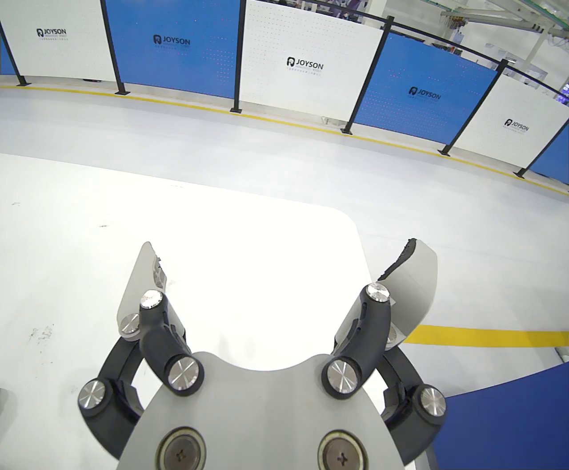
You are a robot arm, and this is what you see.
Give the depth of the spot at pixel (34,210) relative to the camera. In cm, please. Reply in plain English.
The spot at pixel (34,210) sits about 34 cm away.
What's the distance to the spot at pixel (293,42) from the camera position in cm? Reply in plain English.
216 cm or so.
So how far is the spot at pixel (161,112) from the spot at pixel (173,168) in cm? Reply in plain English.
The distance is about 108 cm.
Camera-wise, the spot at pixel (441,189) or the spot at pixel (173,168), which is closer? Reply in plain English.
The spot at pixel (173,168) sits closer.
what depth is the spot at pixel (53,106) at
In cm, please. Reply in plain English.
Depth: 202 cm.
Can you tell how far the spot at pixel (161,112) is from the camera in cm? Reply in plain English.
Depth: 223 cm.
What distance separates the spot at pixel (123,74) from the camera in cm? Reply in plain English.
Roughly 242 cm from the viewpoint.
